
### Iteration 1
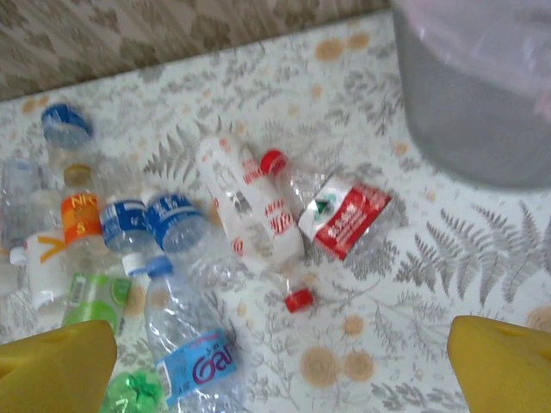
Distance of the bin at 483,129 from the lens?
Approx. 25.8 centimetres

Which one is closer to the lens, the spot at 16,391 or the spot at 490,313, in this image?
The spot at 16,391

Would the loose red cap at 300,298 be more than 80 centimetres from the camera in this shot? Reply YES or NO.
NO


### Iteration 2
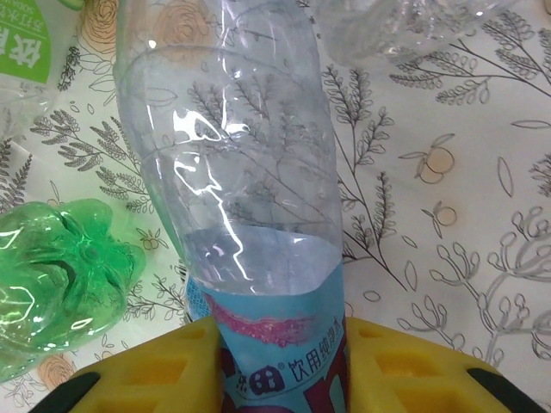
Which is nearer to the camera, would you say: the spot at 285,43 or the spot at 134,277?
The spot at 285,43

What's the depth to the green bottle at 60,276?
Approx. 12.0 centimetres


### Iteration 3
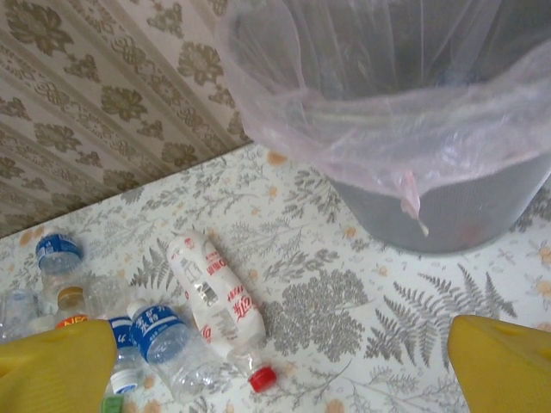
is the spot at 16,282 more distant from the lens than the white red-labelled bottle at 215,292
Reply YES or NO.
YES

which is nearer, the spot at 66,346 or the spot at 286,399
The spot at 66,346


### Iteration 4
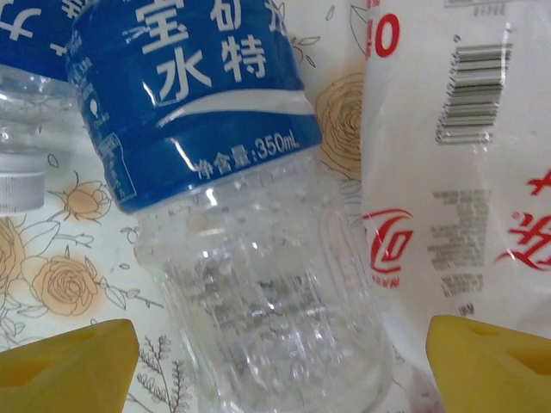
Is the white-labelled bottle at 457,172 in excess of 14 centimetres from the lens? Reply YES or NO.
NO

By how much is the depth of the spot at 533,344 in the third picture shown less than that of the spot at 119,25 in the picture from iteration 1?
44.7 centimetres

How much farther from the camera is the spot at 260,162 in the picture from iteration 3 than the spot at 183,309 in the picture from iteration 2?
39.6 centimetres

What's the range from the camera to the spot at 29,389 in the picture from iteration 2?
Approx. 20.1 centimetres

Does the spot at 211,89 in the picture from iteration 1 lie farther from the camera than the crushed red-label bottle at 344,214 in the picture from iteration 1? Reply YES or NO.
YES

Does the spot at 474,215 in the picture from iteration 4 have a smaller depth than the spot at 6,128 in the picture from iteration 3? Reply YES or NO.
YES

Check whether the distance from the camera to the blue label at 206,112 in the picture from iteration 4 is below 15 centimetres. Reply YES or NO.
YES

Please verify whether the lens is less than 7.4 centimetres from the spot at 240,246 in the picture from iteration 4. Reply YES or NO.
NO

